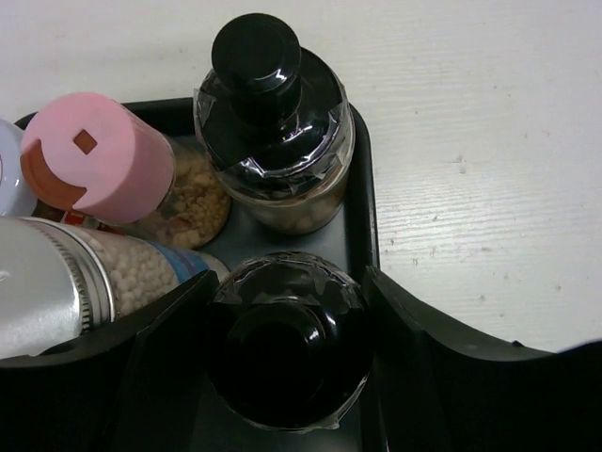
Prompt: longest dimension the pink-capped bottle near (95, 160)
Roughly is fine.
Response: 114 millimeters

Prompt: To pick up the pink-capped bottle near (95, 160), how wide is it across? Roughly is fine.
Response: 44 millimeters

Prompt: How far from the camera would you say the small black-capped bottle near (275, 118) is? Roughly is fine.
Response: 117 millimeters

